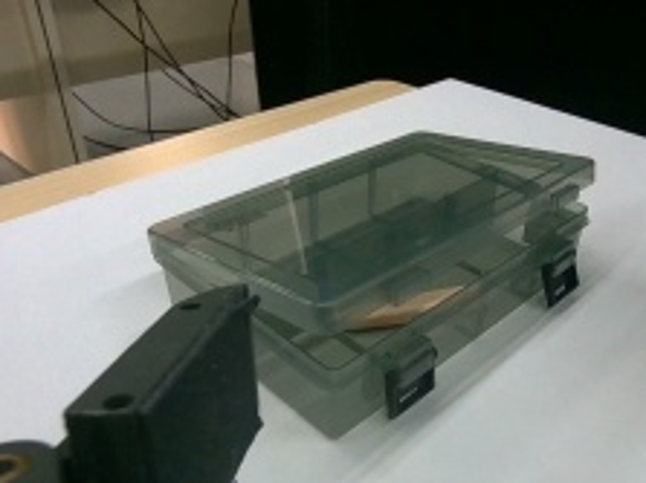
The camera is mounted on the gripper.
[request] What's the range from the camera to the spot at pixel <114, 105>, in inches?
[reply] Around 89.7 inches.
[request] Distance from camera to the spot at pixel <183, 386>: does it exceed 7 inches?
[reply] No.
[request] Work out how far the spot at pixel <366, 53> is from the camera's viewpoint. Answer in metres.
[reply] Around 1.450 metres.
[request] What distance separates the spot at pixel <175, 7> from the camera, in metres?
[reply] Around 1.731 metres.
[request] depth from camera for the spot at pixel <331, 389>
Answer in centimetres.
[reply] Around 23.5 centimetres.
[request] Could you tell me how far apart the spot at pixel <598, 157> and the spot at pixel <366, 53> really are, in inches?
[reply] Around 39.9 inches.
